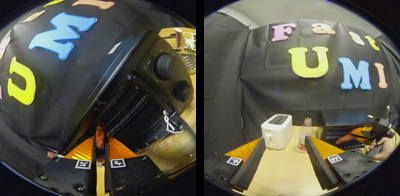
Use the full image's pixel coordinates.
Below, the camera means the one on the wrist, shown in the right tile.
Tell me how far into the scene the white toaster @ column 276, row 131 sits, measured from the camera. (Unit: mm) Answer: Close to 379 millimetres.
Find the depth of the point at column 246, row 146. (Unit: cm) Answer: 8.7 centimetres, roughly.
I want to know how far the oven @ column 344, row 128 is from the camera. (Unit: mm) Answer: Estimated at 365 millimetres.
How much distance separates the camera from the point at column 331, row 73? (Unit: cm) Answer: About 68.9 centimetres from the camera.
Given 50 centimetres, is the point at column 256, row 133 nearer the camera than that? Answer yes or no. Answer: no
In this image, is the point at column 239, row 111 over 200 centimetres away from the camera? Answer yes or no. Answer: no
